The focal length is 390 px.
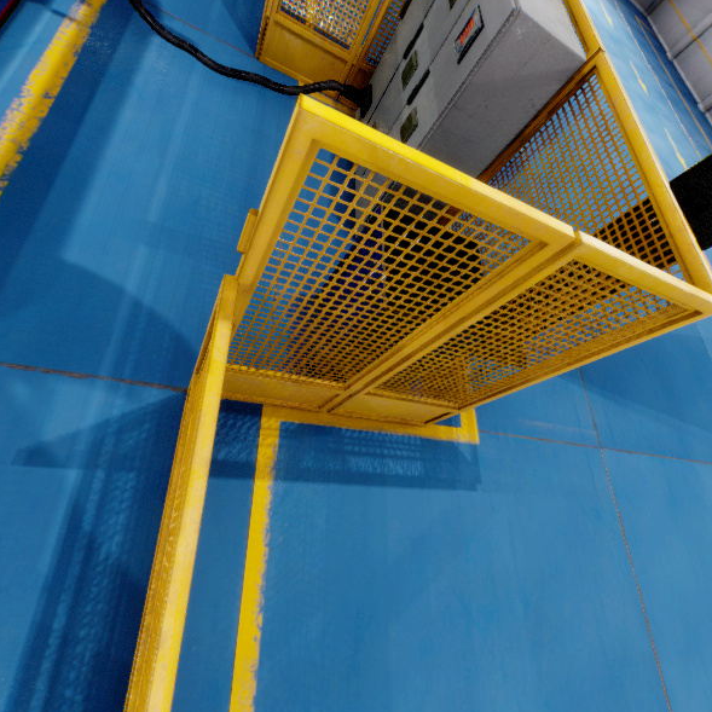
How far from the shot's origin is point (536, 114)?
2.77 metres

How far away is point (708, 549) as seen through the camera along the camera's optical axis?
4.73 m

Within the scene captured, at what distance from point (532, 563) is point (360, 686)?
1.84 m

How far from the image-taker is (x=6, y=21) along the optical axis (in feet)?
10.4

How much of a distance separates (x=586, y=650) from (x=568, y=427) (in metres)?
2.09

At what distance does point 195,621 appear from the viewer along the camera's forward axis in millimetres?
2261

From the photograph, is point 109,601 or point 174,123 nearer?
point 109,601

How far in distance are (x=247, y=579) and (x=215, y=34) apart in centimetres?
532

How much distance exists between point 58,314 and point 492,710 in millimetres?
4078

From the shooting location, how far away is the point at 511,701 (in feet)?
9.52

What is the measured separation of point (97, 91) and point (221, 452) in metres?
3.24

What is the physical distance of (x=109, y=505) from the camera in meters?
2.29

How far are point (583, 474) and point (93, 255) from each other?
5.02 metres

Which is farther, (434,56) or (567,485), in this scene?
(567,485)

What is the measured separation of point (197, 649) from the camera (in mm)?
2218

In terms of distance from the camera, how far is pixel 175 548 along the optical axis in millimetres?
1100

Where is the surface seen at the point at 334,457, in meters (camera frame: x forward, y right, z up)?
(3.01, -0.16, -0.79)

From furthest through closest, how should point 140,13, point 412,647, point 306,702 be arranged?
1. point 140,13
2. point 412,647
3. point 306,702

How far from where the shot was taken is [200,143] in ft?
11.8

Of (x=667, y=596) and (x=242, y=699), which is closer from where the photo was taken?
(x=242, y=699)

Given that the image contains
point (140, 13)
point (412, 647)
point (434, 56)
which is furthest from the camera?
point (140, 13)

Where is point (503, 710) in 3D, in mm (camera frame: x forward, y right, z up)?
(2852, 1089, -2604)

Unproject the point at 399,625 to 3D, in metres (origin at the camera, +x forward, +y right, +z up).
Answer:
(2.75, 0.31, -1.91)
